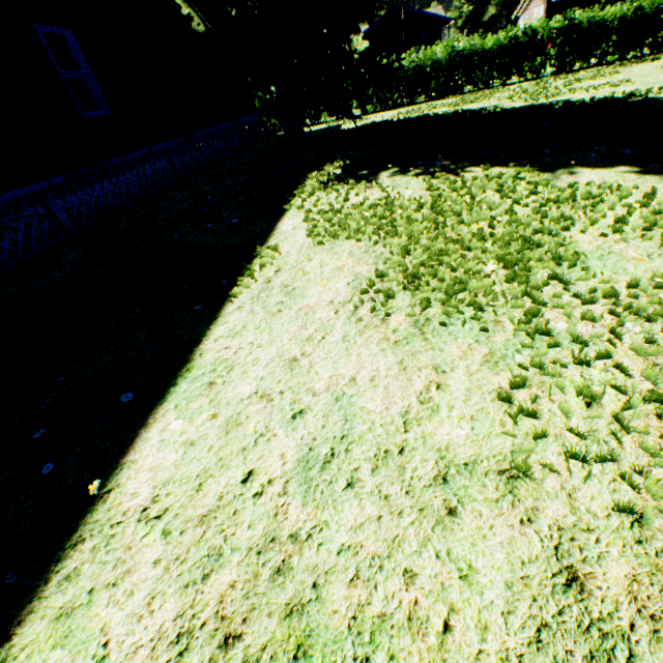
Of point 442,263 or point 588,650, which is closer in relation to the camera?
point 588,650

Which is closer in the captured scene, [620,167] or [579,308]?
[579,308]

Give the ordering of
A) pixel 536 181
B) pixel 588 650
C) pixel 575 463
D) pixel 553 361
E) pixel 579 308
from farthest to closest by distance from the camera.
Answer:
1. pixel 536 181
2. pixel 579 308
3. pixel 553 361
4. pixel 575 463
5. pixel 588 650

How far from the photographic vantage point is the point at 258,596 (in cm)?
132

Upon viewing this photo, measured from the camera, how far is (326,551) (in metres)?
1.41

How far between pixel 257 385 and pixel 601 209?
3.84 meters

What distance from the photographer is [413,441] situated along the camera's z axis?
1743 mm

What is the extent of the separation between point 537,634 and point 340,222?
4380mm

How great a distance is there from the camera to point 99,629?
1332 millimetres

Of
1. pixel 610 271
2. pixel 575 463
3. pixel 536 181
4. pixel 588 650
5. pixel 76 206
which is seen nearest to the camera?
pixel 588 650

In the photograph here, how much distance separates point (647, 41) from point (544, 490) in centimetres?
2411

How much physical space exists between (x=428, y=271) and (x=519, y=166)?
3.67 meters

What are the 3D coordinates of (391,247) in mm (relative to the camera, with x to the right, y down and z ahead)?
(670, -950, 3729)

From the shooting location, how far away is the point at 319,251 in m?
4.02

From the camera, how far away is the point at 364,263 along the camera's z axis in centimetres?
353

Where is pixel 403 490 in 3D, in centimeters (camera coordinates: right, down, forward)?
(34, 74, 155)

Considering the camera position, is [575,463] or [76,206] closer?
[575,463]

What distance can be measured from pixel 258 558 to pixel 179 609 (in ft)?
1.12

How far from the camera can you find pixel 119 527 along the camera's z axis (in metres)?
1.66

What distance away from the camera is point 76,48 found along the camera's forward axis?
7453 millimetres

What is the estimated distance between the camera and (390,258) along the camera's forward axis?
343 cm

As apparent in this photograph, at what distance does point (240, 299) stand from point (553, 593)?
3.06m

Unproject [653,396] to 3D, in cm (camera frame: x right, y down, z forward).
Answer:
(161, 32, 166)
